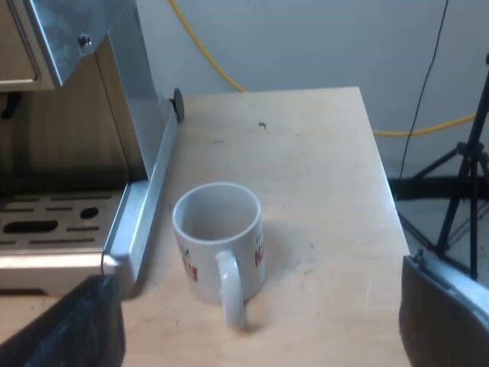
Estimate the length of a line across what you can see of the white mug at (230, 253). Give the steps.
Actual size ≈ 7.7 cm
Edges: (182, 257), (263, 252)
Size in pixels = √((263 - 182)² + (257 - 252)²) = 81 px
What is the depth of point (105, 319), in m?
0.10
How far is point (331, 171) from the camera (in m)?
0.61
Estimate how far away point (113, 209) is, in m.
0.49
